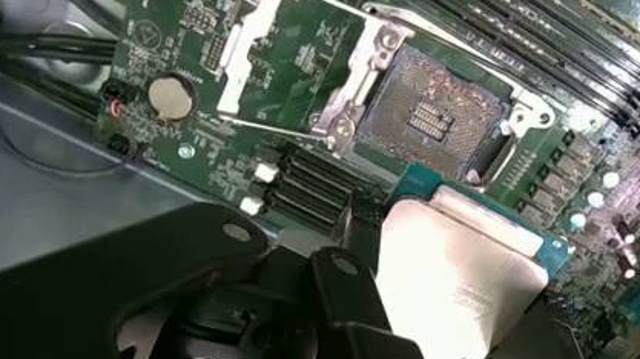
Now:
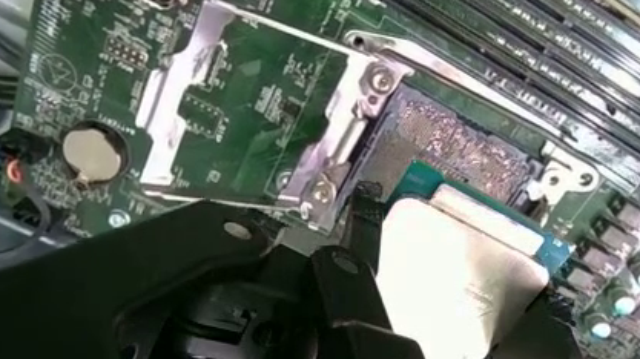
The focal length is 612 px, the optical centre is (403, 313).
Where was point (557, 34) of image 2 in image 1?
[519, 5]
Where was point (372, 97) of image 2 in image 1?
[382, 53]
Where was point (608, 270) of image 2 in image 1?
[565, 193]
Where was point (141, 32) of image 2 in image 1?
[212, 4]
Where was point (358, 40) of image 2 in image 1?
[372, 10]
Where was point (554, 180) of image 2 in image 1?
[520, 118]
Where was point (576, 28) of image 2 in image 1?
[532, 1]
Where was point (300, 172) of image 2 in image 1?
[328, 110]
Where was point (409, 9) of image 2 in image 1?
out of view
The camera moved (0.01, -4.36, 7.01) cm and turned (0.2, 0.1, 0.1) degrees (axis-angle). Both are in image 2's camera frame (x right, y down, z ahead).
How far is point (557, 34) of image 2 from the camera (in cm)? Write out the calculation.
Match in image 1: (519, 5)
Lens distortion: small
Without the rotation = (519, 5) rotated by (-0.2, -0.1, -0.1) degrees = (517, 8)
Parallax in x = 517 − 557 = -40 px
Pixels from centre = 517 − 403 = 114 px
Depth = (focal length × move right − pixels from centre × move ahead) ÷ parallax = (612 × 0.01 − 114 × 7.01) ÷ (-40) = (6.12 − 799.14) ÷ (-40) = -793.02 ÷ (-40) = 19.8 cm
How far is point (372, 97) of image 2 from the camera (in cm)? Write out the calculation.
Match in image 1: (382, 53)
Lens distortion: small
Without the rotation = (382, 53) rotated by (-0.2, -0.1, -0.1) degrees = (381, 56)
Parallax in y = 56 − 97 = -41 px
Pixels from centre = 56 − 313 = -257 px
Depth = (focal length × move down − pixels from centre × move ahead) ÷ parallax = (612 × (-4.36) − (-257) × 7.01) ÷ (-41) = (-2668.32 − (-1801.57)) ÷ (-41) = -866.75 ÷ (-41) = 21.1 cm
